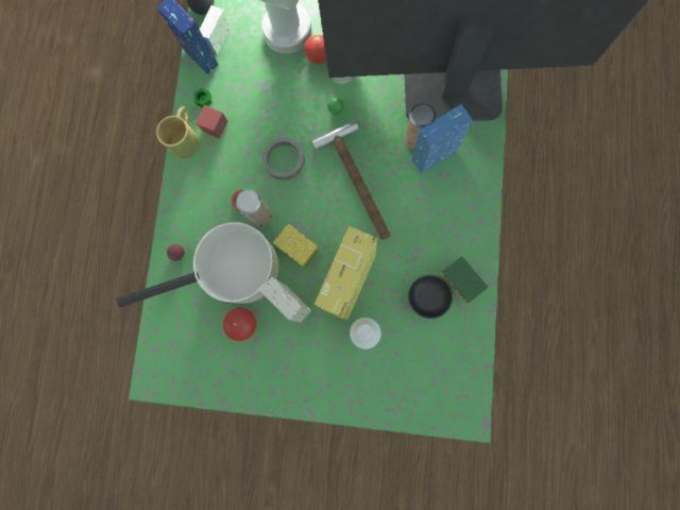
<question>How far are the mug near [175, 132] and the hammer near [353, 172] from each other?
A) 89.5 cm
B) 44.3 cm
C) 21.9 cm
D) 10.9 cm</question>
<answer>B)</answer>
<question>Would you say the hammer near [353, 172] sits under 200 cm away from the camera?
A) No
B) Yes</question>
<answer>B)</answer>
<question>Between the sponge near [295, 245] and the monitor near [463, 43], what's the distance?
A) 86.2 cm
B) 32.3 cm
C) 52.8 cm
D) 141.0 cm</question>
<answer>C)</answer>
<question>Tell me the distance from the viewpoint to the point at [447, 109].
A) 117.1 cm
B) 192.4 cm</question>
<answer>A)</answer>
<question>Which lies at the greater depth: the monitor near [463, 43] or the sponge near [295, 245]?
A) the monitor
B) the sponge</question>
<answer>B)</answer>
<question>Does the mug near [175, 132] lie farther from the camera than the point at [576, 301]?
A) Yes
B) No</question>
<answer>B)</answer>
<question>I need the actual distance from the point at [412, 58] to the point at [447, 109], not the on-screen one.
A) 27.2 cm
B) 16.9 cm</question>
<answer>B)</answer>
